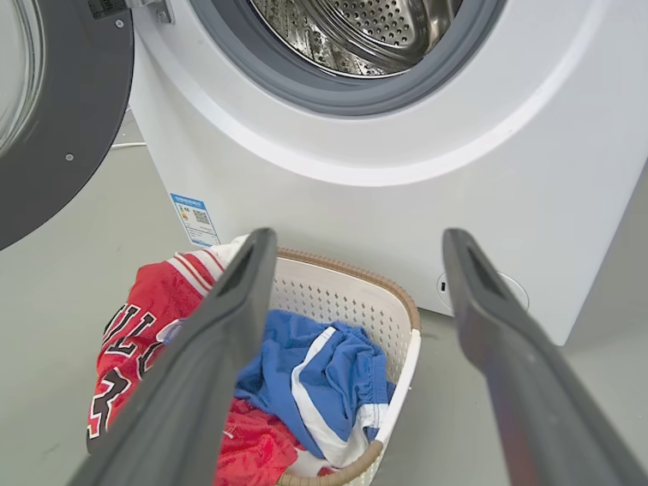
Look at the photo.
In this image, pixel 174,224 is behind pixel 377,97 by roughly 460 mm.
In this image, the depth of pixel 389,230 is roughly 529 mm.
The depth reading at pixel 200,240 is 752 mm.
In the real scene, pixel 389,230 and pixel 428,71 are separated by 204 mm, point to point.
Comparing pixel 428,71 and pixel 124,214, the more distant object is pixel 124,214.
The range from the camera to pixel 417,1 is 689 mm.
